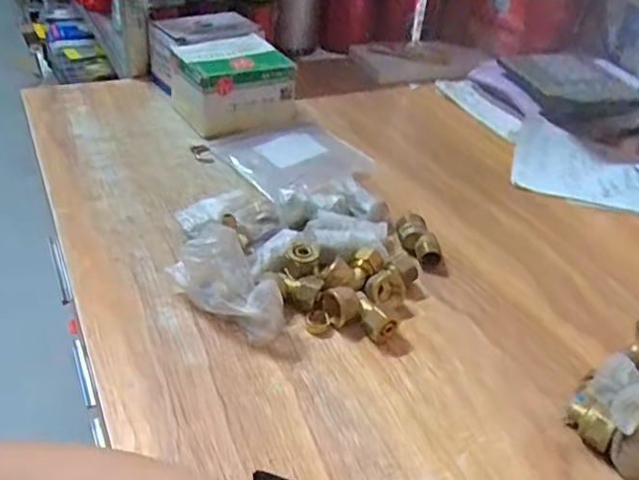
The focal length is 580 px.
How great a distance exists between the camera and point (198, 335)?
41.2 cm

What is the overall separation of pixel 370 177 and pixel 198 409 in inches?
12.87

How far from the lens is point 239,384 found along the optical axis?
1.230 ft

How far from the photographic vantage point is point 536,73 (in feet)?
2.497

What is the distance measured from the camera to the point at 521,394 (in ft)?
1.289

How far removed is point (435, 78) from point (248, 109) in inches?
12.29

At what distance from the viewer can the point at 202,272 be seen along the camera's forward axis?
0.413m

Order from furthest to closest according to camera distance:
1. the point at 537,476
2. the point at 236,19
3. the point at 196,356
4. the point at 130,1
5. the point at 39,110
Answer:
1. the point at 130,1
2. the point at 236,19
3. the point at 39,110
4. the point at 196,356
5. the point at 537,476

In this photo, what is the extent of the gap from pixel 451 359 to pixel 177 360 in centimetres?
19.1

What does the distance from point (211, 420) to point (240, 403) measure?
2.0cm

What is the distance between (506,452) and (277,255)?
20.8cm

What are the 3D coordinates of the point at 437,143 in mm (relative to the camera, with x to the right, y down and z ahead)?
(135, -110, 662)

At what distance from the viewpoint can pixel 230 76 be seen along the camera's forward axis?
0.611 meters

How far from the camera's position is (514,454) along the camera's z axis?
0.351 metres

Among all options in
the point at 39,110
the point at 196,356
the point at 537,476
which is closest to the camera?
the point at 537,476

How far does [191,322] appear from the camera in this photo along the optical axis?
1.372 ft

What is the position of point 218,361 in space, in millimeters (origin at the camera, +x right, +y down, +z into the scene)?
(-69, 83, 392)

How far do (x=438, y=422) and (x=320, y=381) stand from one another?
0.261ft

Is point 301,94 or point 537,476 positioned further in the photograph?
point 301,94

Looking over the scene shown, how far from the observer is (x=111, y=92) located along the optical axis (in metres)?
0.696

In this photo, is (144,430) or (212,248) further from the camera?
(212,248)

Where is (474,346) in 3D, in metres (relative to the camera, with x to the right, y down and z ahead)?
(0.114, 0.078, 0.427)
